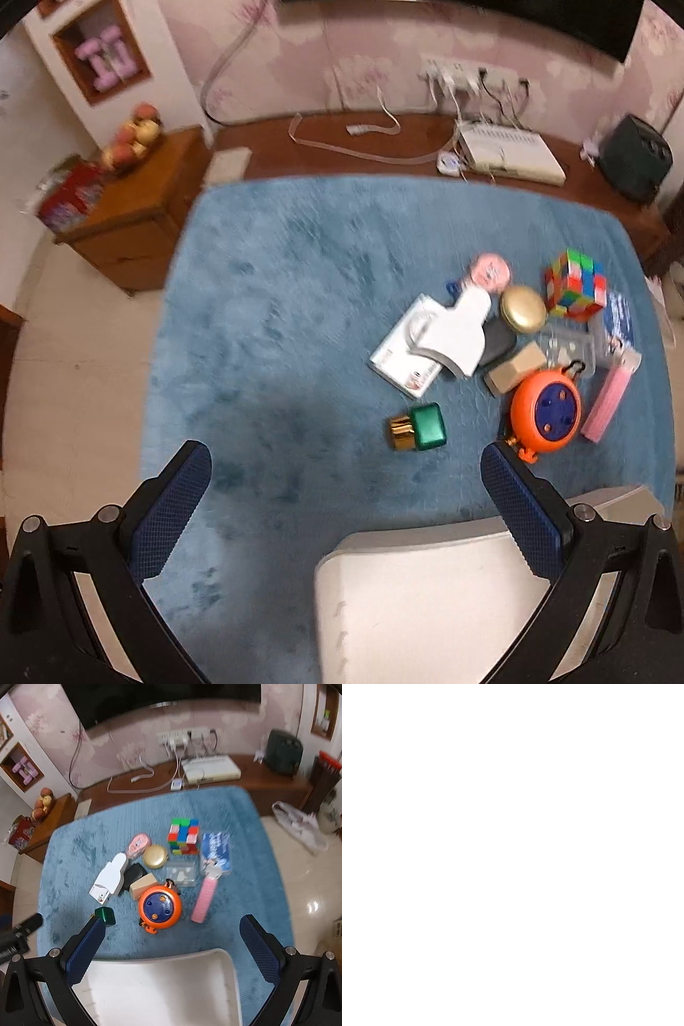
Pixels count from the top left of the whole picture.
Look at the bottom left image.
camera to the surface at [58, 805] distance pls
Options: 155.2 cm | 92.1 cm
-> 92.1 cm
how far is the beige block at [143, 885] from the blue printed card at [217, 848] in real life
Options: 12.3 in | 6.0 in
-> 6.0 in
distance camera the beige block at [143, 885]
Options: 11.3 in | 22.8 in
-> 11.3 in
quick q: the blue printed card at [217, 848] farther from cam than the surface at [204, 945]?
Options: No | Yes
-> Yes
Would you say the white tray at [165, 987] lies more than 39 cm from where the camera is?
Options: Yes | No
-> No
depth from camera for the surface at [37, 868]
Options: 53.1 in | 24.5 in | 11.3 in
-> 53.1 in
